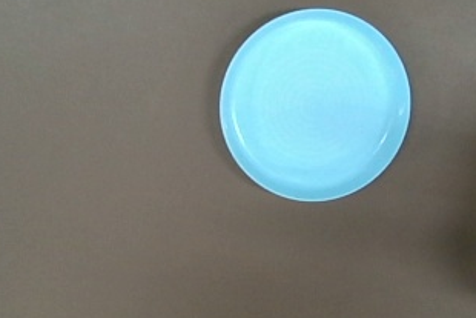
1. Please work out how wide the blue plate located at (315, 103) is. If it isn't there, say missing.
about 18.8cm
